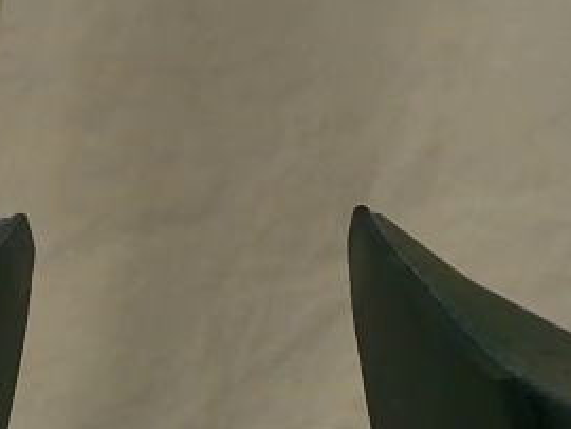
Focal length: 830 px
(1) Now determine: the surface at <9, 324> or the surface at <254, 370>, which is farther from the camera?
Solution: the surface at <254, 370>
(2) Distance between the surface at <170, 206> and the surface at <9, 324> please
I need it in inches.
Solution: 7.8 in
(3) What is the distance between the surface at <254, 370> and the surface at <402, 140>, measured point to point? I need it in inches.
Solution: 4.4 in
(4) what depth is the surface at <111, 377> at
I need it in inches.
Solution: 13.1 in
